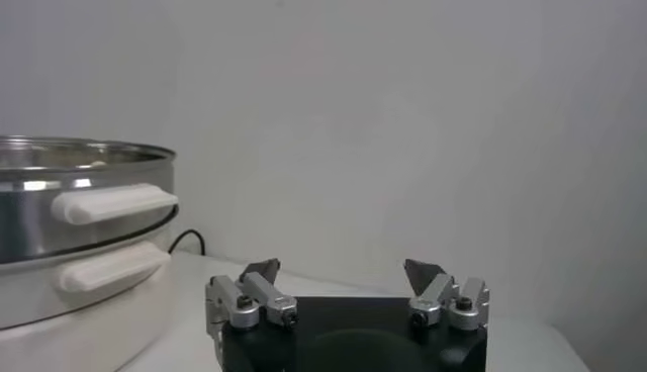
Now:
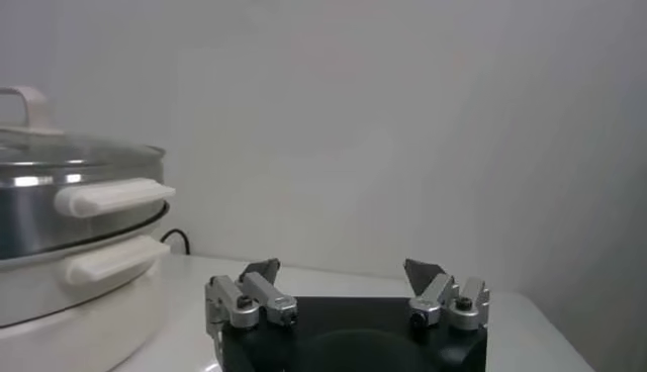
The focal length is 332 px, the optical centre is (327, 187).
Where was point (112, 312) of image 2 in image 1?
[111, 318]
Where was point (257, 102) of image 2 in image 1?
[275, 105]
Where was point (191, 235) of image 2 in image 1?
[206, 235]
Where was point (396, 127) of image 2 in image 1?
[419, 135]
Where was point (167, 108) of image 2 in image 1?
[187, 108]
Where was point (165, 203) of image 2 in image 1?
[174, 207]
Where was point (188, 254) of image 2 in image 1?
[203, 254]
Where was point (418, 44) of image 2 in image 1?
[445, 48]
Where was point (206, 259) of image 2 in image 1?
[219, 261]
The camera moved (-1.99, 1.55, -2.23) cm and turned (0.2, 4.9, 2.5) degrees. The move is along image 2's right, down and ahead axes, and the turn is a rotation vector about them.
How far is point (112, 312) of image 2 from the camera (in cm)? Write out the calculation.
Same point in image 1: (111, 318)
Lens distortion: small
With the camera's turn undone = (111, 318) rotated by (-0.2, -4.9, -2.5) degrees = (74, 338)
Disparity in x = 74 - 112 = -38 px
Pixels from centre = 74 - 327 = -253 px
Depth = (focal length * move right - pixels from centre * move ahead) / disparity = (332 * (-1.99) - (-253) * (-2.23)) / (-38) = (-660.68 - 564.19) / (-38) = -1224.87 / (-38) = 32.2 cm
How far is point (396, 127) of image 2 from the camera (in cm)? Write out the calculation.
Same point in image 1: (419, 135)
Lens distortion: small
With the camera's turn undone = (419, 135) rotated by (-0.2, -4.9, -2.5) degrees = (387, 134)
Disparity in x = 387 - 396 = -9 px, too small to triangulate
Depth by eye ~ 54.7 cm
